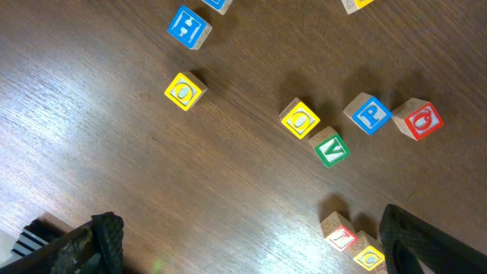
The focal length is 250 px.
**Along the horizontal axis of the image, is the blue cube at pixel (190, 29) left or right of the yellow-faced cube at pixel (366, 250)? Answer in JSON.**
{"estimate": "left"}

**Please indicate whether the gripper jaws are to the right or left of the wooden block at pixel (327, 143) in the image. Answer in JSON.**
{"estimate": "left"}

**The wooden block at pixel (327, 143) remains still. In the picture, must the blue cube at pixel (190, 29) travel down or up to get to it? Answer in JSON.**
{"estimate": "down"}

**Moving 10 centimeters along the pointing direction, do the gripper's fingertips overshoot the blue cube at pixel (190, 29)? Answer in JSON.**
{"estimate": false}

